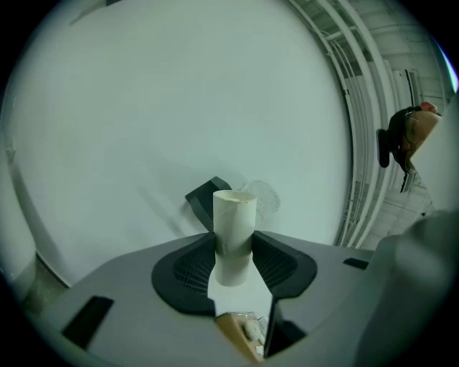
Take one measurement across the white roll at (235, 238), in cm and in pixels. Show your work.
Real size ≈ 3.1 cm
Opposite edges: (216, 238), (251, 238)
Size in the image = 251 − 216 = 35 px
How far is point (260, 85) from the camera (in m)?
0.267
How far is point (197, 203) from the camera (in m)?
0.227
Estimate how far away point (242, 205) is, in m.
0.082
